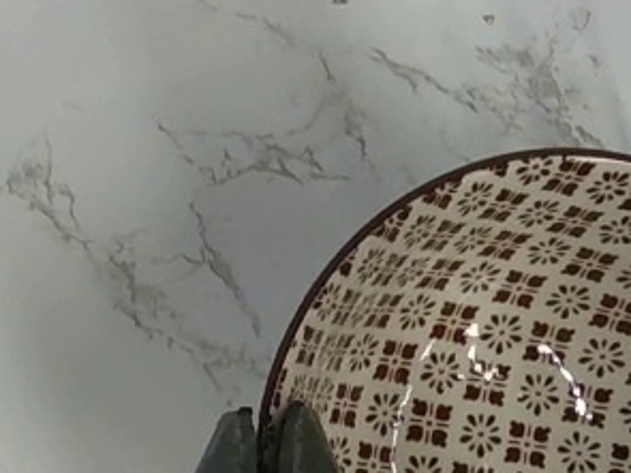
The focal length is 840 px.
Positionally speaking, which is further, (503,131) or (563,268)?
(503,131)

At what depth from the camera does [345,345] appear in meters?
0.177

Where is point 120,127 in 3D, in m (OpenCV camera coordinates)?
(-0.050, -0.028, 0.217)

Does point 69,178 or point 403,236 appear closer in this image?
point 403,236

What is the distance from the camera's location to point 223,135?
22.0 centimetres

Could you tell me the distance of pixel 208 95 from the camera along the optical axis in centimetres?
22.0

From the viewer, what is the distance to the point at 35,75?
8.46 inches

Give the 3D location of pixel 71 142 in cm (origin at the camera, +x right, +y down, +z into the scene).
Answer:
(-6.2, -2.4, 21.5)

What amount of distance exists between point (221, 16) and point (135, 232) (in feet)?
0.196

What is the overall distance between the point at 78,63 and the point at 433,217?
0.107 metres

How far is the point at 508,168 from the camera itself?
160 millimetres

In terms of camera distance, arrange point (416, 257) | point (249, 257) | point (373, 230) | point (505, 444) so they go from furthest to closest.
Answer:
point (249, 257) → point (505, 444) → point (416, 257) → point (373, 230)

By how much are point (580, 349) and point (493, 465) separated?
0.111 ft

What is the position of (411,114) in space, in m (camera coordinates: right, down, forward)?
(0.025, -0.032, 0.226)

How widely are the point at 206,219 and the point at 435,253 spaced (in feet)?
0.220

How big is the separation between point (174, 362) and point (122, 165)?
52 millimetres

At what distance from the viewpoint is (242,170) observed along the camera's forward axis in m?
0.220

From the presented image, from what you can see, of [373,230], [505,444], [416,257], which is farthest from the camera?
[505,444]

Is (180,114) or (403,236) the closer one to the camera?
(403,236)

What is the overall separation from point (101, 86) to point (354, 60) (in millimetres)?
66

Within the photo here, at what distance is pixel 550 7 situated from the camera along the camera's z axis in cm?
23.3

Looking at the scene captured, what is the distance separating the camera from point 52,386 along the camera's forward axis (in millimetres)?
209

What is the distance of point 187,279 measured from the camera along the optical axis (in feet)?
0.708
